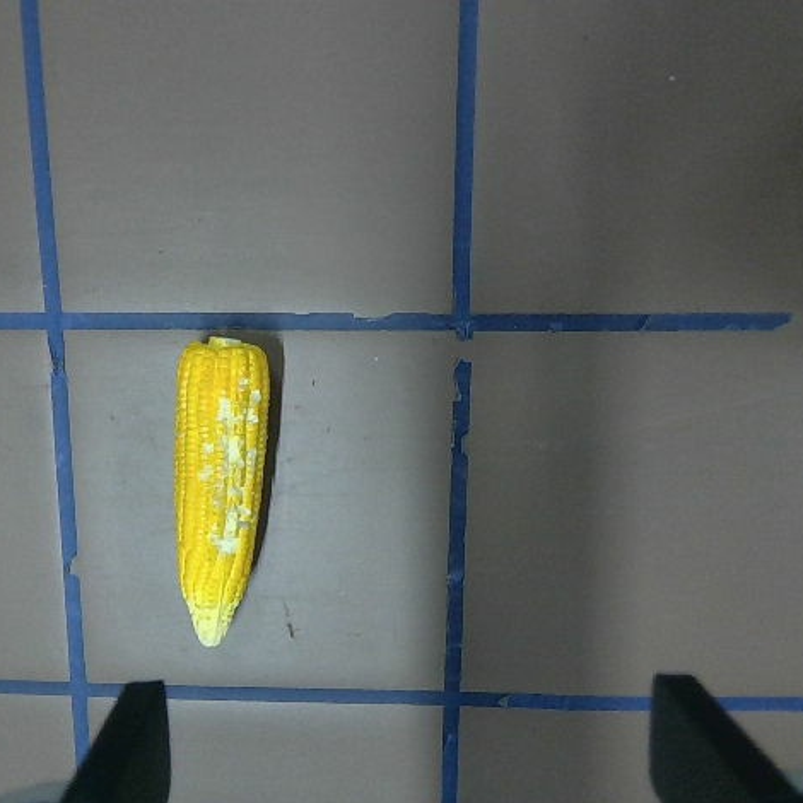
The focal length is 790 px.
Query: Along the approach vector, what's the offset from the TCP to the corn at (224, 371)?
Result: 10.8 in forward.
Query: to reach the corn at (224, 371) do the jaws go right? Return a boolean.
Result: false
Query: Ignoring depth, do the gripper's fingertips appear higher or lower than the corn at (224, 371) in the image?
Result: Lower.
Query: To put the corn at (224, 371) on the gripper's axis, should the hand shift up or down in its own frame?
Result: Up.
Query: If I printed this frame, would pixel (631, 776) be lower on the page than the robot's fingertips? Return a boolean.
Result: True.
